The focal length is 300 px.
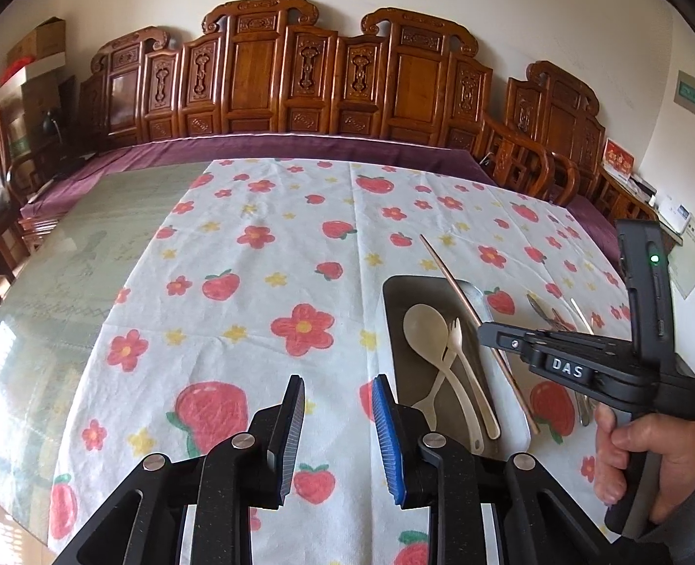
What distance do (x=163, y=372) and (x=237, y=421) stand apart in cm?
10.1

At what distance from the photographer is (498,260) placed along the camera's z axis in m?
0.47

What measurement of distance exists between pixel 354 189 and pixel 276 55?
95.7cm

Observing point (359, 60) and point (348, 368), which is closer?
point (348, 368)

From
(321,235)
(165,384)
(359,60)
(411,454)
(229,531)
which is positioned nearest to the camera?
(229,531)

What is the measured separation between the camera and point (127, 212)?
1.552 ft

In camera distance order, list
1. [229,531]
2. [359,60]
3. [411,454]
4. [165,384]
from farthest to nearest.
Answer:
[359,60], [165,384], [411,454], [229,531]

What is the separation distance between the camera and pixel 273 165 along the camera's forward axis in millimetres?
629

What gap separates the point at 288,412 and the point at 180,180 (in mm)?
650

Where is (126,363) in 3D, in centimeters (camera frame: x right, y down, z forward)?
(-24.8, 8.5, 26.1)

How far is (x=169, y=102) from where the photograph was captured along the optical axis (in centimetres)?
104.7

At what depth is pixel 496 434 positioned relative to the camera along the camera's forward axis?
245 mm

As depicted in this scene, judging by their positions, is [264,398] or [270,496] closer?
[270,496]

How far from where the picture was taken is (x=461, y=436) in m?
0.25

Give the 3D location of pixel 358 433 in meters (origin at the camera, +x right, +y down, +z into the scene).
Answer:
(0.011, 0.137, 0.249)

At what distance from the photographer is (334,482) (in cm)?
21.3

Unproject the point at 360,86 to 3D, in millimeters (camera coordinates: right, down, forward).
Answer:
(61, -842, 1091)

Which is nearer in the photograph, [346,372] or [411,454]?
[411,454]

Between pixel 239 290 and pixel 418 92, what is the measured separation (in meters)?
1.21

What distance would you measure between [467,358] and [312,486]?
0.713 ft

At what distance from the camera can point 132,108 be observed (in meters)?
1.02

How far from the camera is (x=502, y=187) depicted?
1012 millimetres

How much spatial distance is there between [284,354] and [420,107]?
125.4 cm
